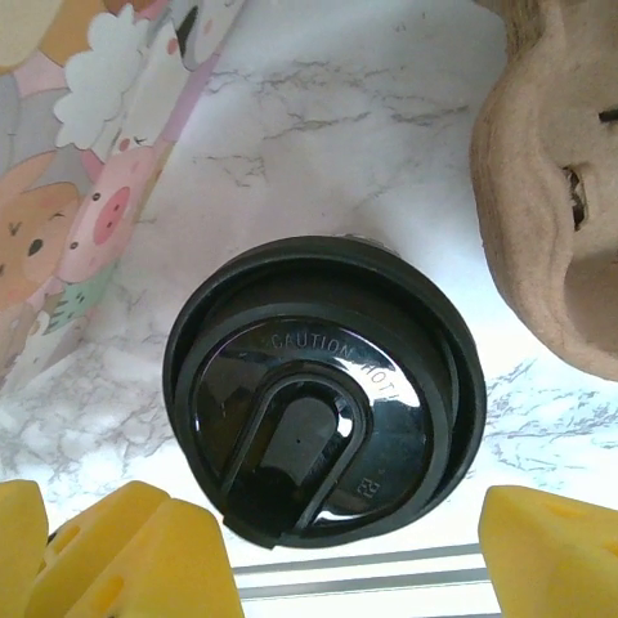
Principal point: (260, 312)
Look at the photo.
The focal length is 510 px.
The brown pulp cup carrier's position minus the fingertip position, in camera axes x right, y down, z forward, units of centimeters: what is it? (10.2, -9.3, 7.1)
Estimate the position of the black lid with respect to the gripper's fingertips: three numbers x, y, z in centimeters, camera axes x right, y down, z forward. (1.5, -1.7, 3.1)
